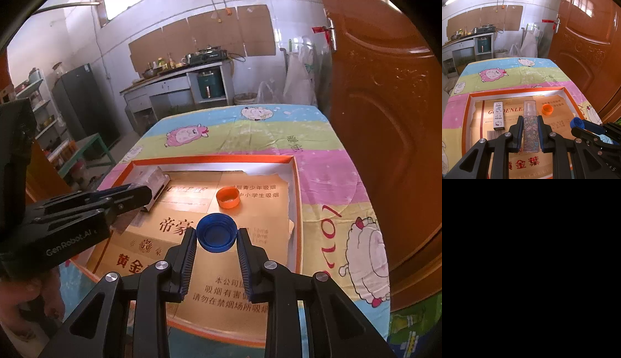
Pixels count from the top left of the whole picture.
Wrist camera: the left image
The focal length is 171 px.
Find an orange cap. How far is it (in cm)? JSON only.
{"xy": [228, 197], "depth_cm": 22.7}
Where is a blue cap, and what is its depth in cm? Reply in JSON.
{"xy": [217, 233], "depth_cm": 12.7}
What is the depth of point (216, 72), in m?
1.34
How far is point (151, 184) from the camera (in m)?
0.17
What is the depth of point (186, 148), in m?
0.36
